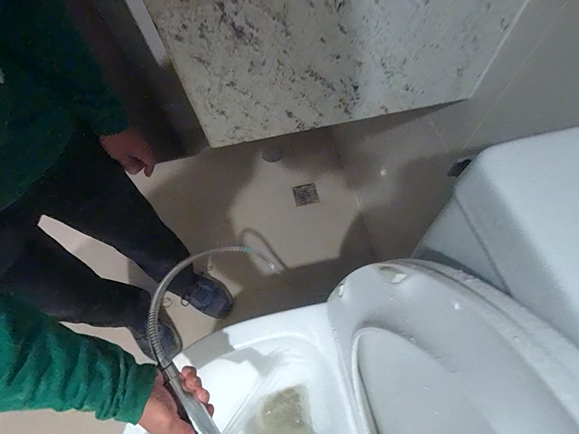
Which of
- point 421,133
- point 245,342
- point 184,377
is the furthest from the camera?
point 421,133

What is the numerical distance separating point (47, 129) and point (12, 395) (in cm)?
34.9

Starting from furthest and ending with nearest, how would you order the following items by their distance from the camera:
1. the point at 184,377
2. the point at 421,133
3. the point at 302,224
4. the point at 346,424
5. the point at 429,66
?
the point at 302,224, the point at 421,133, the point at 346,424, the point at 184,377, the point at 429,66

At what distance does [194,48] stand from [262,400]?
703 millimetres

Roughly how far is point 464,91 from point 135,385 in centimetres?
59.9

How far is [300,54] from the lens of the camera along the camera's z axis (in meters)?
0.320

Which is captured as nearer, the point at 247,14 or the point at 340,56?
the point at 247,14

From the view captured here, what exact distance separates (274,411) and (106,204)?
60.0 centimetres

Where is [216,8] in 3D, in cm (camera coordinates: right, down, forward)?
(-6.9, -19.8, 26.5)

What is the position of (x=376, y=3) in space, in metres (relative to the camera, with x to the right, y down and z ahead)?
(0.091, -0.223, 0.292)

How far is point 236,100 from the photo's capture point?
1.161ft

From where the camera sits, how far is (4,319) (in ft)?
0.909

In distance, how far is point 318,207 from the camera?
1191mm

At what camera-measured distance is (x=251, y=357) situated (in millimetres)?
621

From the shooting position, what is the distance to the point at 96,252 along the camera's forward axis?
0.640 m

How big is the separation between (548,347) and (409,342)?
109mm

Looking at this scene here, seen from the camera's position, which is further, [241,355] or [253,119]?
[241,355]

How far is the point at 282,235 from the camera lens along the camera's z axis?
1.179m

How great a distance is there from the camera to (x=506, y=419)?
0.155 m

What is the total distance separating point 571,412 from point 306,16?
35.1 centimetres

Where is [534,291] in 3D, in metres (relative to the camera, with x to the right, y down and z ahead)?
(0.149, 0.046, 0.170)

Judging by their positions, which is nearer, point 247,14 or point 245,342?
point 247,14

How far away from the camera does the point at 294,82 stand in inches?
13.70
